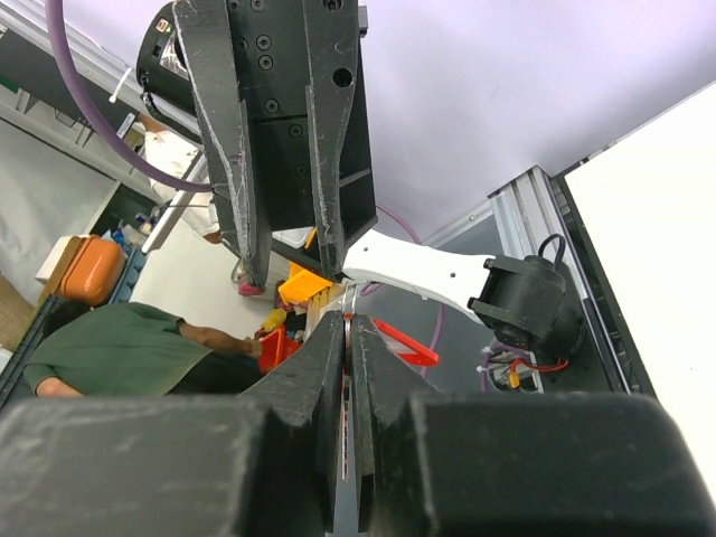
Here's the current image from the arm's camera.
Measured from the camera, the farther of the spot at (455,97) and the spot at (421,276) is the spot at (455,97).
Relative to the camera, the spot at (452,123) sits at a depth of 633 millimeters.
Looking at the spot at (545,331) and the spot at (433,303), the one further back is the spot at (433,303).
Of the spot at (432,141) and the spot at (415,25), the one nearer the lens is the spot at (415,25).
